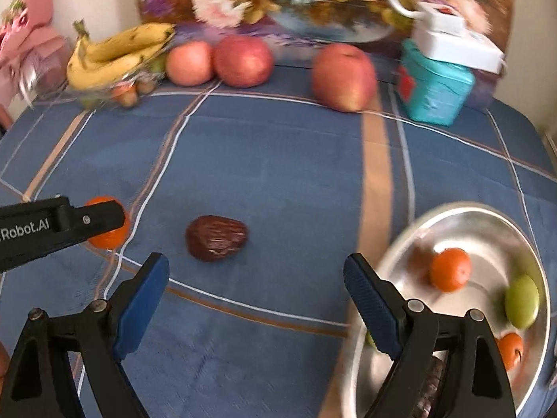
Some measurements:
<question>If the camera had to face away from the steel bowl near <454, 220>, which way would it rotate, left or right?</question>
<answer>left</answer>
<question>An arrow drawn on the photo from the tangerine near <450, 268> to the wrinkled brown date near <212, 238> points which way horizontally, right or left?</question>
<answer>left</answer>
<question>Suppose you stand behind the camera facing the same way. Which shoulder, right or left, is the steel bowl near <454, 220> farther from?</question>
<answer>left</answer>
<question>If something were placed exactly halfway between the tangerine near <450, 268> and the wrinkled brown date near <212, 238>, would it appear to the left of the tangerine near <450, 268>?</question>
<answer>yes</answer>
